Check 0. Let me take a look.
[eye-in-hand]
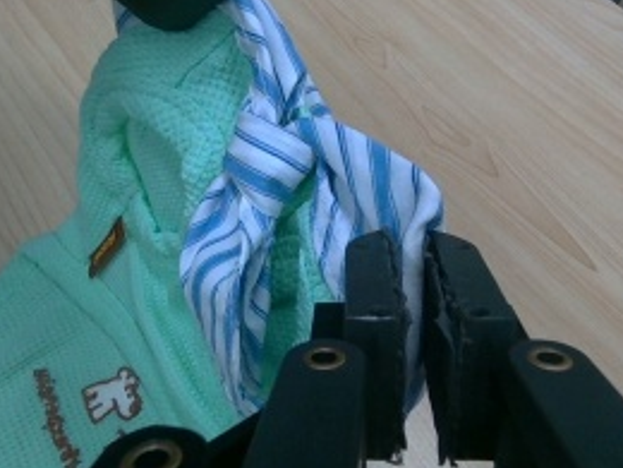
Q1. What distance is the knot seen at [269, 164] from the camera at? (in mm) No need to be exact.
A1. 102

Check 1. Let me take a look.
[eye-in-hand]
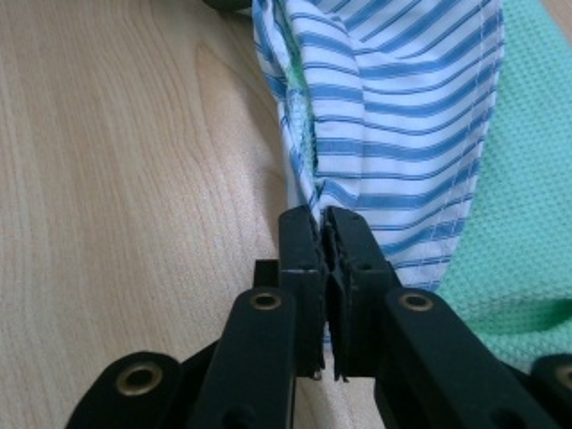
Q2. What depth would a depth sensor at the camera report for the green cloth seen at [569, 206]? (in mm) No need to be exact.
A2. 127

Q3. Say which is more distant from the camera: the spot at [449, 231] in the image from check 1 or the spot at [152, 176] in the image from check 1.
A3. spot at [152, 176] in the image from check 1

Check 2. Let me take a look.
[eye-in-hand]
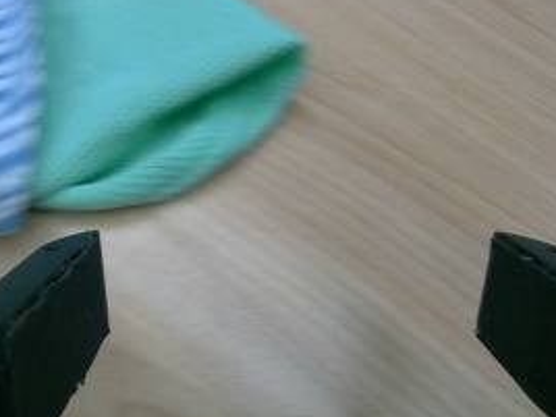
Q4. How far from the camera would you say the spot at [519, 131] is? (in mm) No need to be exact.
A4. 171

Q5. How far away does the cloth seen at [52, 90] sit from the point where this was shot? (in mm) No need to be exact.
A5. 143

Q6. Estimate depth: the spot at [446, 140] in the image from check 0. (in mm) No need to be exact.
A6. 293

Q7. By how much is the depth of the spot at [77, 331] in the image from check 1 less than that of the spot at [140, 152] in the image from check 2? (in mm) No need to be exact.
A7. 31

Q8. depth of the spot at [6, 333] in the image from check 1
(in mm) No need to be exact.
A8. 102

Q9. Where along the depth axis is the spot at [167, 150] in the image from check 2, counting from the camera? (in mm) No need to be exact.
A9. 137

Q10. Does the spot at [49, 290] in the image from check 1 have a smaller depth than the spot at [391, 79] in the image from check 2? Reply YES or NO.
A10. YES

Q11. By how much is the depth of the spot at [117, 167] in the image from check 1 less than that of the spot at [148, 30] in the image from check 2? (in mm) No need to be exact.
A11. 27

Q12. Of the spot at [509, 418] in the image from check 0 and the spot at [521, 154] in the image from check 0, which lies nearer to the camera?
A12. spot at [509, 418] in the image from check 0

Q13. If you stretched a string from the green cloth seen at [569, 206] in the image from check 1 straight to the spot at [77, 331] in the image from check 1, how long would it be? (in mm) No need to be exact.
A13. 155

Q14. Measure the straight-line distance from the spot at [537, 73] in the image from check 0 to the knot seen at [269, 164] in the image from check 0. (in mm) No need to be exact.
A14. 282

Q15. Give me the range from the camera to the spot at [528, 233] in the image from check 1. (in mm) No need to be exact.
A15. 120

